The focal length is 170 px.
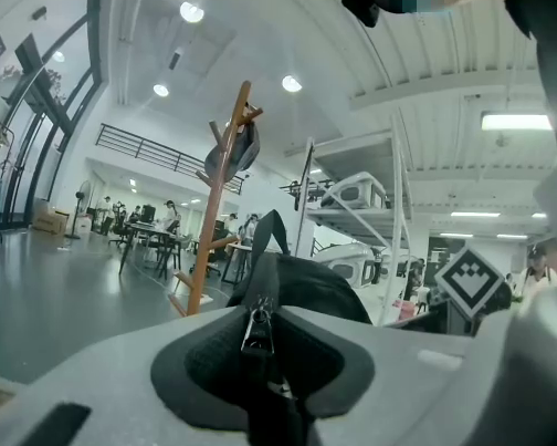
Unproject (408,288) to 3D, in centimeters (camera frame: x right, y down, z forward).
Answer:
(200.8, 97.6, 216.8)

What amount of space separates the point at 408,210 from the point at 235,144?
2150 millimetres

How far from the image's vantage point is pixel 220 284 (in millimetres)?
2705

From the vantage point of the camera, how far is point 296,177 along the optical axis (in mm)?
6900

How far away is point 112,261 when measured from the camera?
211.8cm

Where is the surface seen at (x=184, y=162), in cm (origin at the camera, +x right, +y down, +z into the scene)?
(-328.5, -218.0, 515.4)

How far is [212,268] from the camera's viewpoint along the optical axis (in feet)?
10.709

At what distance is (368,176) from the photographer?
883 millimetres

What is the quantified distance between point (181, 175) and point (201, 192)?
921 mm

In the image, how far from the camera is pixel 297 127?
504.2cm

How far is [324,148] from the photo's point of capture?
1.128 meters

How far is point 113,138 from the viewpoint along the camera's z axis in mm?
3364

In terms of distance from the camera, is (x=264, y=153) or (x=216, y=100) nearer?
(x=216, y=100)

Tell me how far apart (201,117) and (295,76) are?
5006 millimetres

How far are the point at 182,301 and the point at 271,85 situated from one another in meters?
4.897

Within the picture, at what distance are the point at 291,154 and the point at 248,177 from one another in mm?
1976

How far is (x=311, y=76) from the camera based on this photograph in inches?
51.58

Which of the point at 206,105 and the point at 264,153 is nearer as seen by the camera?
the point at 206,105

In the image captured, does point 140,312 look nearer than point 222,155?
No

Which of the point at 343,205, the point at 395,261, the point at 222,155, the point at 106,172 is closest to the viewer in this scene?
the point at 222,155

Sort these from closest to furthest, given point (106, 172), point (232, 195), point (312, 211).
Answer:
1. point (312, 211)
2. point (106, 172)
3. point (232, 195)

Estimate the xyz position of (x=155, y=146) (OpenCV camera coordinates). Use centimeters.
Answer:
(-401.6, -258.4, 440.4)

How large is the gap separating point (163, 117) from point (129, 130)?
1.196m
